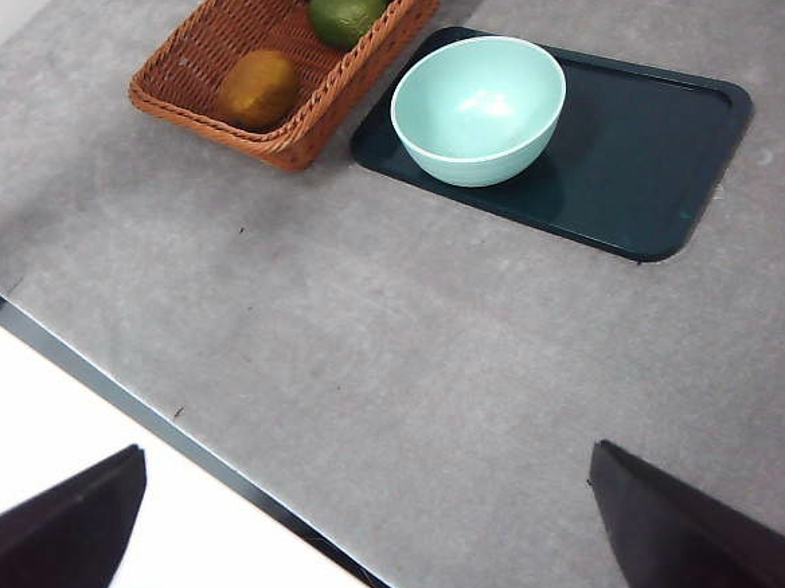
1. Quick check: if the gripper pushes 29 inches straight ahead, do the fingertips go beyond the fruit at (257, 93)? Answer yes or no.
yes
2. which way should the fruit at (257, 93) move sideways to be horizontally centered in the image? one word please.
right
3. How do I get the bowl at (475, 109) to the location of the fruit at (257, 93)? Answer in camera directions: left/right, up/down, forward/back. Give it in inches.
left 6.9 inches, up 0.8 inches, forward 0.8 inches
